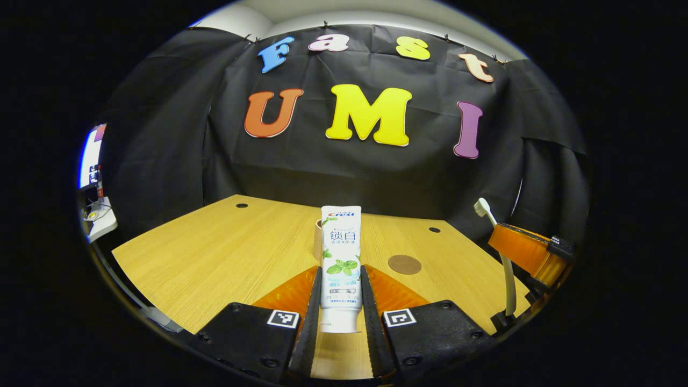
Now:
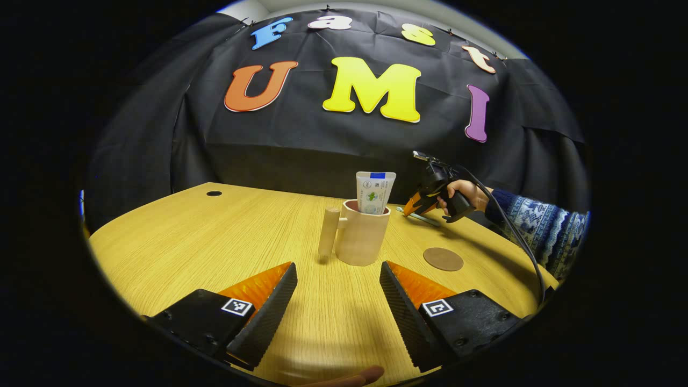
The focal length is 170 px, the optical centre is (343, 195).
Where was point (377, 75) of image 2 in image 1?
[371, 102]
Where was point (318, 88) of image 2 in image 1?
[321, 117]
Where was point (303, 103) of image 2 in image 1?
[310, 131]
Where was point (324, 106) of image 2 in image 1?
[327, 134]
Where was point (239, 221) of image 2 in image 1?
[262, 228]
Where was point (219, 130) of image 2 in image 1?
[242, 152]
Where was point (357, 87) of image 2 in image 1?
[354, 116]
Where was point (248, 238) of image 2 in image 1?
[268, 239]
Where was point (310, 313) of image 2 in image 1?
hidden
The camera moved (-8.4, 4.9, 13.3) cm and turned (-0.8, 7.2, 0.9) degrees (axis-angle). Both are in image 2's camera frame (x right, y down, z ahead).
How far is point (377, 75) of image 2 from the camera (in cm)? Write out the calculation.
Same point in image 1: (371, 102)
Lens distortion: too large to triangulate
Depth by eye: about 43.5 cm
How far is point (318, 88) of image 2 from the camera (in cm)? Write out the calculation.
Same point in image 1: (321, 117)
Lens distortion: too large to triangulate
Depth by eye: about 45.5 cm
